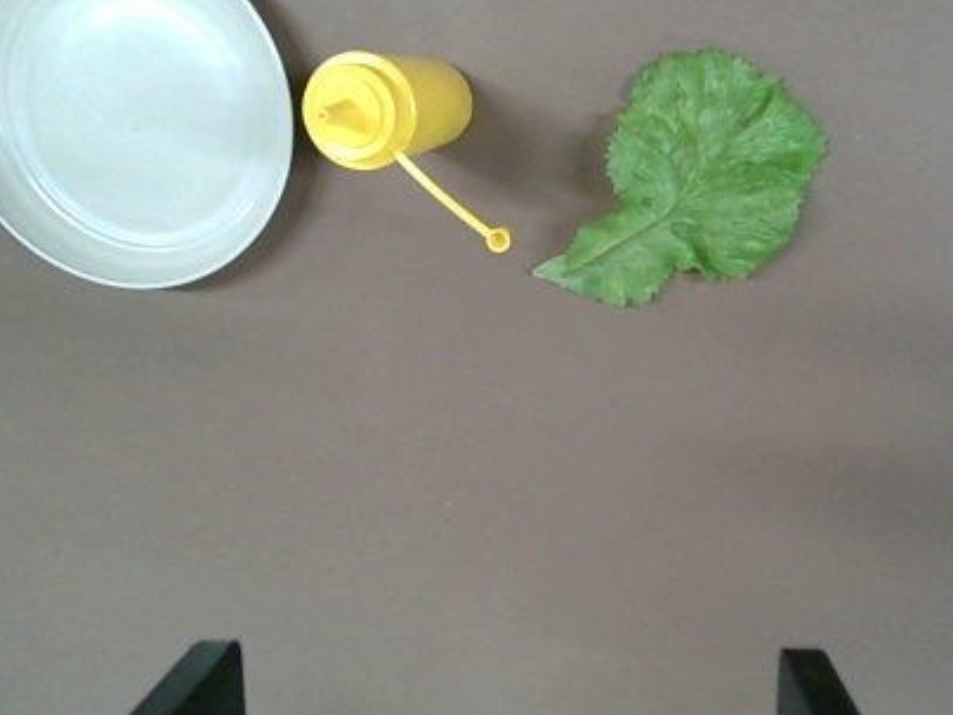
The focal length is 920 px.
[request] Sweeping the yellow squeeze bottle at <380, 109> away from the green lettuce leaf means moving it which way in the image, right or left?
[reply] Left
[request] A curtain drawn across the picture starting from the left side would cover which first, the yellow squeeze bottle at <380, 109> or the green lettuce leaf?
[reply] The yellow squeeze bottle
